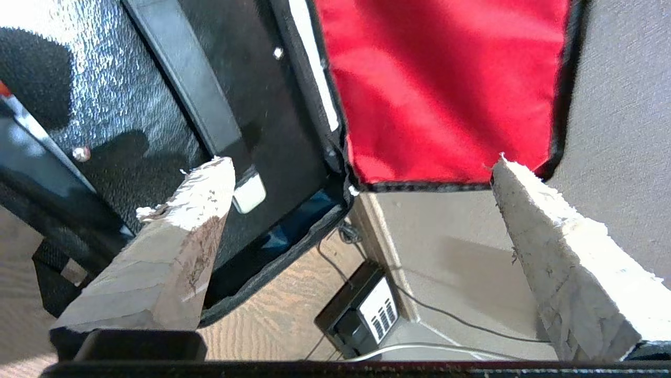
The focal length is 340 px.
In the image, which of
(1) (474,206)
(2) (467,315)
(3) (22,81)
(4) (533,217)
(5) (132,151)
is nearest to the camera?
(4) (533,217)

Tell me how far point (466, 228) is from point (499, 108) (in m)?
0.21

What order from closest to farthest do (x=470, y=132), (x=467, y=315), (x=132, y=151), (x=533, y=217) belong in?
(x=533, y=217) < (x=132, y=151) < (x=470, y=132) < (x=467, y=315)

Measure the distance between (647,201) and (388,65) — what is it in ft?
0.74

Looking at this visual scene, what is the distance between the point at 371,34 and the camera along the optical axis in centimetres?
26.2

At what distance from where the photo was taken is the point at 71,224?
0.685 ft

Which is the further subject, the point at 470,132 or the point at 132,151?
the point at 470,132

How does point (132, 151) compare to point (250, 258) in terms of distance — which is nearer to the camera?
point (132, 151)

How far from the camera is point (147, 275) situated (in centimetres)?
7.2

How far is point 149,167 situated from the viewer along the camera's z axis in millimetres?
233

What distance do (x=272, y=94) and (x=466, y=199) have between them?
24.9cm

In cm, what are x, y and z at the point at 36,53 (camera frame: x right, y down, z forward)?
(-16.1, -7.4, 18.1)

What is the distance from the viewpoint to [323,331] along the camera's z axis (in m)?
0.66

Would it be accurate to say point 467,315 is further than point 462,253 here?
Yes

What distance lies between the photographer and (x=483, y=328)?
0.59m

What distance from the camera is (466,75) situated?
0.25m

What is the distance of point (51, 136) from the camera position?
0.638 feet

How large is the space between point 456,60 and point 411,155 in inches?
3.65

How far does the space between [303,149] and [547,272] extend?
25.5 centimetres

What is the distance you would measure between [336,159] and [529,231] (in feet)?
0.81

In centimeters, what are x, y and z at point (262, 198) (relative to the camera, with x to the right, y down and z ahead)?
(-6.7, 0.6, 29.9)

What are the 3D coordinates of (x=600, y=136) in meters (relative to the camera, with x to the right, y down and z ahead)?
(0.194, -0.041, 0.252)

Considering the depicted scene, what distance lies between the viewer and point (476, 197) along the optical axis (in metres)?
0.38
